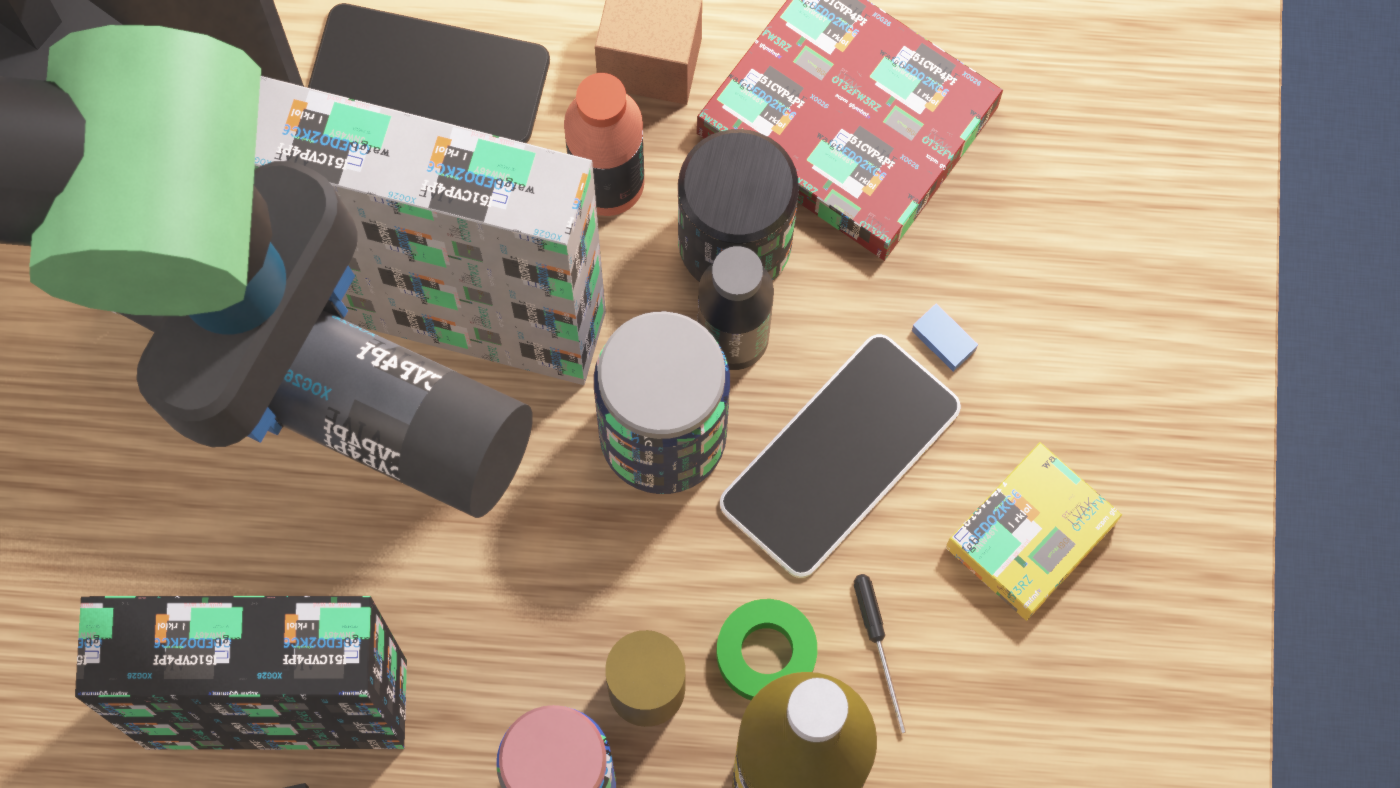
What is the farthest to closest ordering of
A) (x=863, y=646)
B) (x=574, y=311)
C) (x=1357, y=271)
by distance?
(x=1357, y=271), (x=863, y=646), (x=574, y=311)

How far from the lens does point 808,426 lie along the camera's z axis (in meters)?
1.702

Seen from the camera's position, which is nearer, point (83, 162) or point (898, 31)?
point (83, 162)

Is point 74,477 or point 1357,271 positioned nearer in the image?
point 74,477

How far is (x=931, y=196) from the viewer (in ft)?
5.734

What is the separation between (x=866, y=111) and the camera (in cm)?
173.3

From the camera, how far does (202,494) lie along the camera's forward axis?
169.5 centimetres

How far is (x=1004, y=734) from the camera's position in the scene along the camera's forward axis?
1.658 meters

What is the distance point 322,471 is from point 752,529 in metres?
0.274

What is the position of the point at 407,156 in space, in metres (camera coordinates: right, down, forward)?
(-0.159, -0.129, 1.461)

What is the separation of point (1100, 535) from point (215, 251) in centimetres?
76.0

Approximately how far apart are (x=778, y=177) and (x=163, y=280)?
2.054ft

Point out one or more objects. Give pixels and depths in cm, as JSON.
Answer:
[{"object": "bottle", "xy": [805, 735], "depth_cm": 135.9}, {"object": "phone", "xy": [432, 70], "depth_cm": 176.5}]

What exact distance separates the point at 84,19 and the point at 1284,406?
1.147 metres

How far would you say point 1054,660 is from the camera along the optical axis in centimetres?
167.1

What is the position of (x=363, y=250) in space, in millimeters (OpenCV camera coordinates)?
(-195, -83, 1559)

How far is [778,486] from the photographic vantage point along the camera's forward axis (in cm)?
169.1

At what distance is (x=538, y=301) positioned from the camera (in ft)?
5.131
